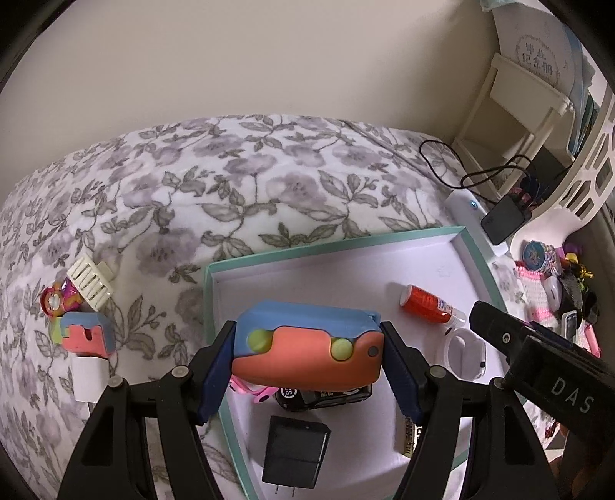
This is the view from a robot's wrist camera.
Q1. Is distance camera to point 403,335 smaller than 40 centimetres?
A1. Yes.

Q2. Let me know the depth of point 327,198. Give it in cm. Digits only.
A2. 27.2

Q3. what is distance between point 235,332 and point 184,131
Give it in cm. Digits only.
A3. 38.9

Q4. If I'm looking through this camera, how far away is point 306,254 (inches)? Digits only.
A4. 8.2

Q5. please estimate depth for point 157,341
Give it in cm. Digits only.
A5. 17.2

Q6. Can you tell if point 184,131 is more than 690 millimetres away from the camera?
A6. No.

